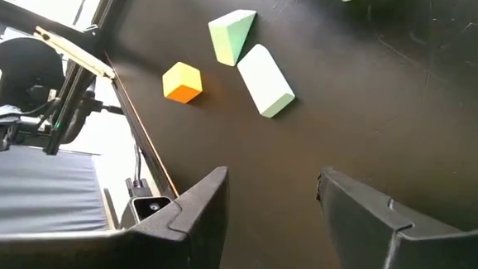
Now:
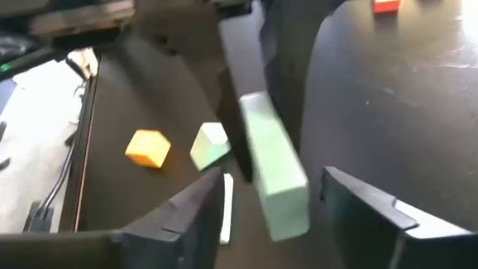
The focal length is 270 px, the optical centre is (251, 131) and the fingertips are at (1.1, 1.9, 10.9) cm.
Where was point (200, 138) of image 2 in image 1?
[216, 38]
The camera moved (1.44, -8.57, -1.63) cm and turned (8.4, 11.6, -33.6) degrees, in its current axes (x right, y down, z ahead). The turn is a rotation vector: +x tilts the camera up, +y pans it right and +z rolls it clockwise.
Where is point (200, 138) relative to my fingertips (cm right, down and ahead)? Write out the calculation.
Same point in image 1: (216, 38)
Lens distortion: small
With the camera's turn undone = (216, 38) rotated by (-8.4, -11.6, 33.6) degrees = (211, 58)
Parallax in y = 58 − 138 = -80 px
Pixels from centre = 58 − 131 = -73 px
Depth = (focal length × move down − pixels from centre × move ahead) / parallax = (270 × (-8.57) − (-73) × (-1.63)) / (-80) = (-2313.9 − 118.99) / (-80) = -2432.89 / (-80) = 30.4 cm
Right of the camera = (x − centre x) × depth / focal length = (200 − 251) × 30.4 / 270 = -5.7 cm
Down from the camera = (y − centre y) × depth / focal length = (138 − 131) × 30.4 / 270 = 0.8 cm
Offset = (right, down, depth) − fingertips = (-5.7, 0.8, 30.4) − (1.1, 1.9, 10.9) = (-6.8, -1.1, 19.5) cm
Between the fingers? no
